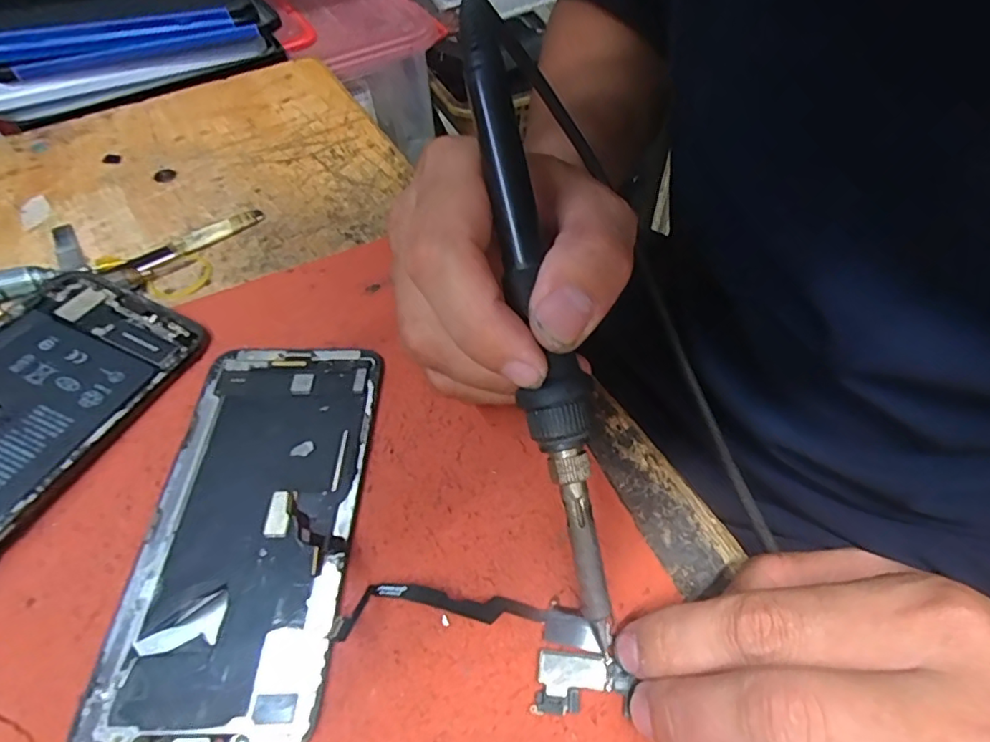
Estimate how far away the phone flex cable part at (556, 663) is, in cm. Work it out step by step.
Endpoints: (363, 593), (635, 688)
Actual size: about 8.9 cm
Size in the image = sqrt((635 - 363)^2 + (688 - 593)^2) = 288 px
Focal length: about 550 px
Distance from the camera = focal length * actual size / size in the image = 550 * 8.9 / 288 = 17.0 cm
